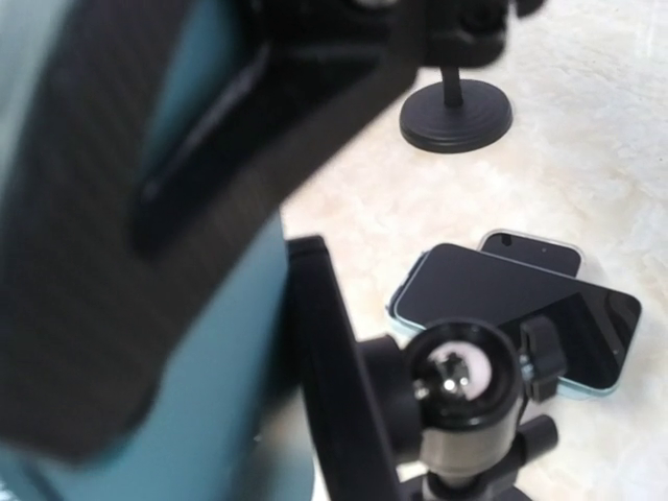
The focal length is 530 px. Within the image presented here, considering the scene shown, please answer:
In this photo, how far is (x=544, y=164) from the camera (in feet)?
1.460

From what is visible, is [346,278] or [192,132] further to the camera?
[346,278]

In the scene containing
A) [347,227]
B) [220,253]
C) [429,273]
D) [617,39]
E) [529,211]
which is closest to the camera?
[220,253]

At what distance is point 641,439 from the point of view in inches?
10.71

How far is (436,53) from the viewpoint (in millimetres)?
83

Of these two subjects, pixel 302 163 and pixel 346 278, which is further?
pixel 346 278

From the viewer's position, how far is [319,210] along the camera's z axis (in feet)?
1.563

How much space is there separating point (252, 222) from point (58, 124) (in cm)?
2.6

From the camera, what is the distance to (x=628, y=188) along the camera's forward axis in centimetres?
40.1

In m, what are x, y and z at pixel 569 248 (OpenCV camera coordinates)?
(0.164, -0.001, 0.346)

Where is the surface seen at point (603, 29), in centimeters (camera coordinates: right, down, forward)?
(33.5, -27.0, 57.8)

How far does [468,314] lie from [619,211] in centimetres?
17.1

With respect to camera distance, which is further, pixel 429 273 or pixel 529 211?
pixel 529 211

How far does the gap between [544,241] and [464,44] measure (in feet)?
1.004

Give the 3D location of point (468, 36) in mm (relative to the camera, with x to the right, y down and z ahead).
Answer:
(22, -34, 79)

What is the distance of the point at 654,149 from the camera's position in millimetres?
423

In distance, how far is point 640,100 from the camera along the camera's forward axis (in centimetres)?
47.2

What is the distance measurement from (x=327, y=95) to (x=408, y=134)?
459 mm

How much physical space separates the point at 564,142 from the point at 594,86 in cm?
10.6

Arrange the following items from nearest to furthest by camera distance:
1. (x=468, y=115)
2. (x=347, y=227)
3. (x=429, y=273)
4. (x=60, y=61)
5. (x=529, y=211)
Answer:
1. (x=60, y=61)
2. (x=429, y=273)
3. (x=529, y=211)
4. (x=347, y=227)
5. (x=468, y=115)

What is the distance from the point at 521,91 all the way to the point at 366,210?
8.84 inches

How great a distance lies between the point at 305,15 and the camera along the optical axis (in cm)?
6.5

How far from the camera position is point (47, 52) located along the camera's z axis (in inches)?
1.15
